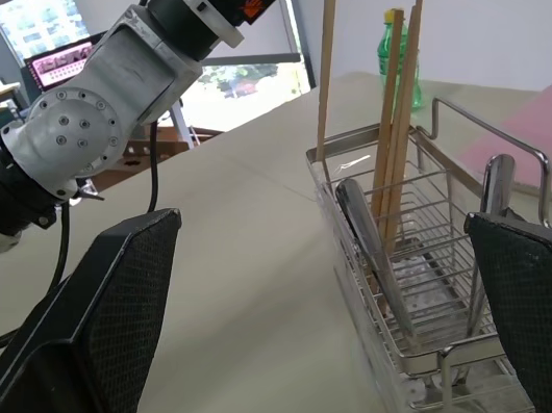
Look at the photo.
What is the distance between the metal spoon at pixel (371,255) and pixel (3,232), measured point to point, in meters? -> approximately 0.215 m
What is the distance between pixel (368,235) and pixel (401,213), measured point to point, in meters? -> approximately 0.124 m
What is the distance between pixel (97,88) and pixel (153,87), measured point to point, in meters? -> approximately 0.032 m
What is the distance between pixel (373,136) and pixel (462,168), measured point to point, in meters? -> approximately 0.090 m
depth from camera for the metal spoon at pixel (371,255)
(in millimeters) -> approximately 206 mm
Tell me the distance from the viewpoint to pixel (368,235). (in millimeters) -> approximately 203 mm
